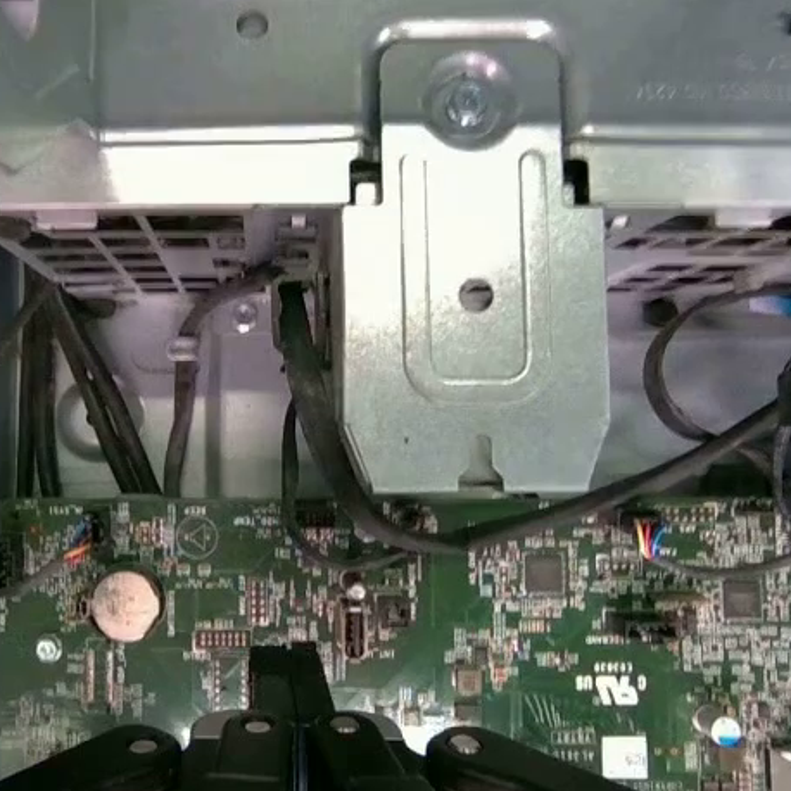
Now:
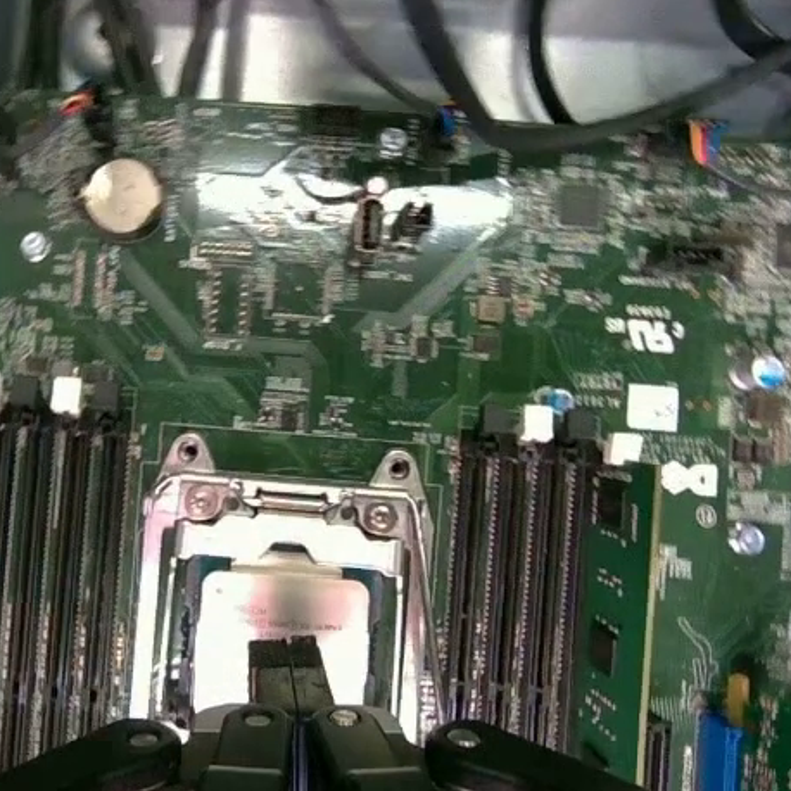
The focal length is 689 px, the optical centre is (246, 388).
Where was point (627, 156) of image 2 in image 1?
[582, 523]
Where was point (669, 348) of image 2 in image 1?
[634, 700]
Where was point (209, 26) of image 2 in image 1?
[190, 405]
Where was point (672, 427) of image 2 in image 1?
[644, 774]
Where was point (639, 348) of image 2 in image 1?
[607, 702]
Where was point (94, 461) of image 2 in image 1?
out of view
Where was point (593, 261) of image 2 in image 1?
[559, 625]
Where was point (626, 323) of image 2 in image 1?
[593, 680]
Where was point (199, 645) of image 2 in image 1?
out of view
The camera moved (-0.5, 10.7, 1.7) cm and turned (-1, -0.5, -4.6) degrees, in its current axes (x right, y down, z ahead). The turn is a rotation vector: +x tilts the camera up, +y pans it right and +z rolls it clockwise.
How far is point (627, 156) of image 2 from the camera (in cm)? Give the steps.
In image 1: (582, 523)
Lens distortion: small
Without the rotation = (582, 523) rotated by (1, 0.5, 4.6) degrees = (577, 538)
Shift in y = 538 − 156 = 382 px
Pixels from centre = 538 − 388 = 150 px
Depth = (focal length × move down − pixels from centre × move ahead) ÷ shift = (689 × 10.7 − 150 × 1.7) ÷ 382 = (7372.3 − 255) ÷ 382 = 7117.3 ÷ 382 = 18.6 cm
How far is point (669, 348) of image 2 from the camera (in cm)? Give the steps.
In image 1: (634, 700)
Lens distortion: small
Without the rotation = (634, 700) rotated by (1, 0.5, 4.6) degrees = (613, 717)
Shift in y = 717 − 348 = 369 px
Pixels from centre = 717 − 388 = 329 px
Depth = (focal length × move down − pixels from centre × move ahead) ÷ shift = (689 × 10.7 − 329 × 1.7) ÷ 369 = (7372.3 − 559.3) ÷ 369 = 6813 ÷ 369 = 18.5 cm
